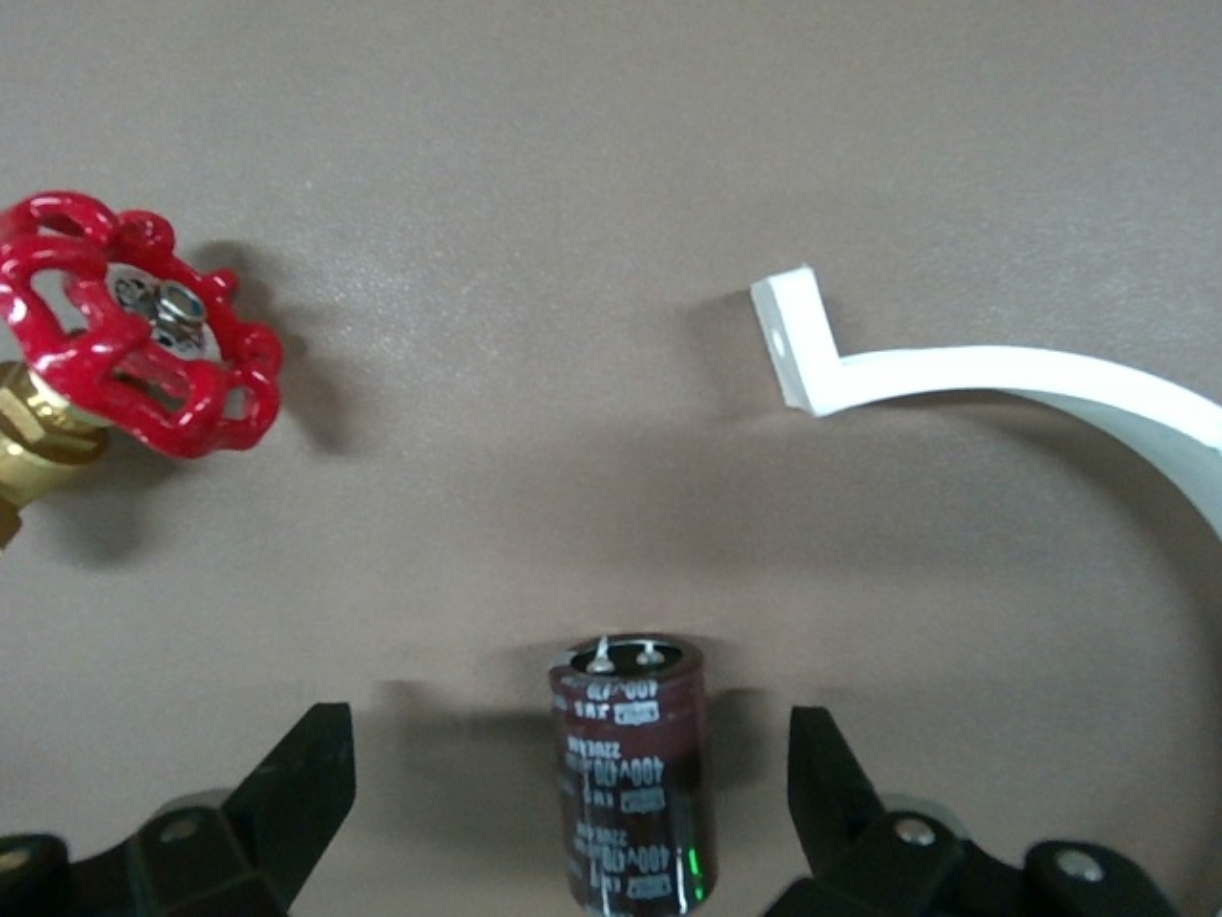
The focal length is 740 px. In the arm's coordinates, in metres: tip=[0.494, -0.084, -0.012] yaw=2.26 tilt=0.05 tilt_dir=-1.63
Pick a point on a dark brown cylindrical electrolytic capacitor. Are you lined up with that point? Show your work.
Dark brown cylindrical electrolytic capacitor: pixel (631, 688)
Spot straight below the gripper: (570, 746)
Gap right in the picture ≈ 0.014 m
Gap up in the picture ≈ 0.025 m
Picture right, in the arm's axes = (cos(yaw), sin(yaw)) = (cos(2.26), sin(2.26)) = (-0.636, 0.772)
Picture up, in the arm's axes = (-sin(yaw), cos(yaw)) = (-0.772, -0.636)
Move = gap right * picture right + gap up * picture up = 0.014 * (-0.636, 0.772) + 0.025 * (-0.772, -0.636) = (-0.028, -0.005) m
New position = tip + move = (0.494, -0.084) + (-0.028, -0.005) = (0.466, -0.089) m
Distance to move = sqrt((-0.028)^2 + (-0.005)^2) = 0.028 m
Lined up (within 0.02 m)? 0.028 >= 0.02, so no
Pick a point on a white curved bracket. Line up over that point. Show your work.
White curved bracket: pixel (1165, 421)
Spot straight below the gripper: (570, 746)
Gap right in the picture ≈ 0.108 m
Gap up in the picture ≈ 0.069 m
Picture right, in the arm's axes = (cos(yaw), sin(yaw)) = (cos(2.26), sin(2.26)) = (-0.636, 0.772)
Picture up, in the arm's axes = (-sin(yaw), cos(yaw)) = (-0.772, -0.636)
Move = gap right * picture right + gap up * picture up = 0.108 * (-0.636, 0.772) + 0.069 * (-0.772, -0.636) = (-0.122, 0.039) m
New position = tip + move = (0.494, -0.084) + (-0.122, 0.039) = (0.372, -0.045) m
Distance to move = sqrt((-0.122)^2 + 0.039^2) = 0.128 m
Lined up already (within 0.02 m)? 0.128 >= 0.02, so no
